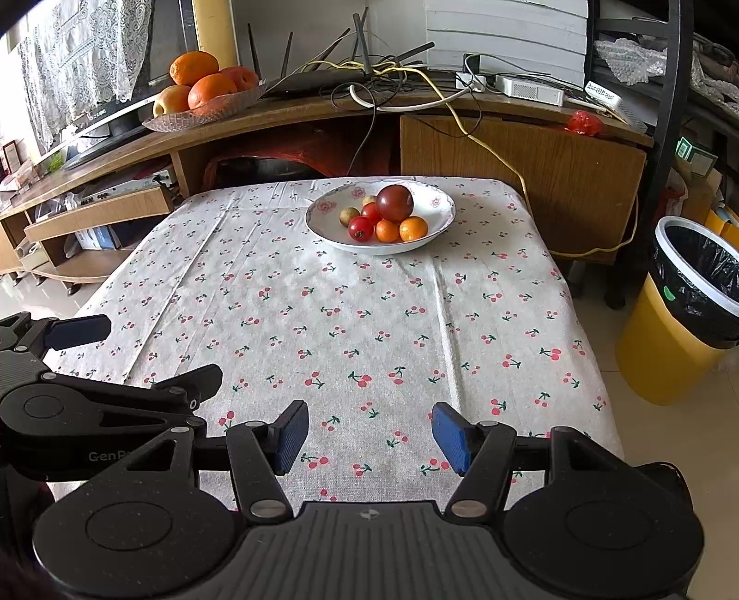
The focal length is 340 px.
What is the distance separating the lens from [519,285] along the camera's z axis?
0.325 m

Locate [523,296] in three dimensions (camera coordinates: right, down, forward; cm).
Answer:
(14.7, -2.6, 31.3)

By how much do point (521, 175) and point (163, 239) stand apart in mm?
580

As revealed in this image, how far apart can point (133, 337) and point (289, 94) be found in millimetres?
501

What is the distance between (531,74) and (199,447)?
0.821 m

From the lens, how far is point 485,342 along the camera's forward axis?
28.0 centimetres

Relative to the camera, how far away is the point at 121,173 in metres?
0.573

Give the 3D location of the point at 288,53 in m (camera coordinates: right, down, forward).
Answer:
(-0.202, -0.643, 0.614)

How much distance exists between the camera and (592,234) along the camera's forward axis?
1.715 ft

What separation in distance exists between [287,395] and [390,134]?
24.46 inches

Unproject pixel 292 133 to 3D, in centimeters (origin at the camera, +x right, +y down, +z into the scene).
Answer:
(-15.6, -36.5, 57.7)

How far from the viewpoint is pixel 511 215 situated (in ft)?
1.408

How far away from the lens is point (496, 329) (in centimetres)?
28.9

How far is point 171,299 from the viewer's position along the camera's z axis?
0.350 metres

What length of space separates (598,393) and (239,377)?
0.964 feet

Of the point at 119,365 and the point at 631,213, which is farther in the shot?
the point at 631,213

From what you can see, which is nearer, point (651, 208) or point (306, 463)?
point (306, 463)

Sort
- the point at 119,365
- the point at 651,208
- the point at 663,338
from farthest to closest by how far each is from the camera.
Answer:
the point at 651,208
the point at 663,338
the point at 119,365

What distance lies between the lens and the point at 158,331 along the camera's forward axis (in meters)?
0.315

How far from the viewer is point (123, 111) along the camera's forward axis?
57.5 cm

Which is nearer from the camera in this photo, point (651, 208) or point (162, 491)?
point (162, 491)

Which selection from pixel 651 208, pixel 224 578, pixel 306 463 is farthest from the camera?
pixel 651 208

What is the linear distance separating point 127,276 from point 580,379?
1.786 feet
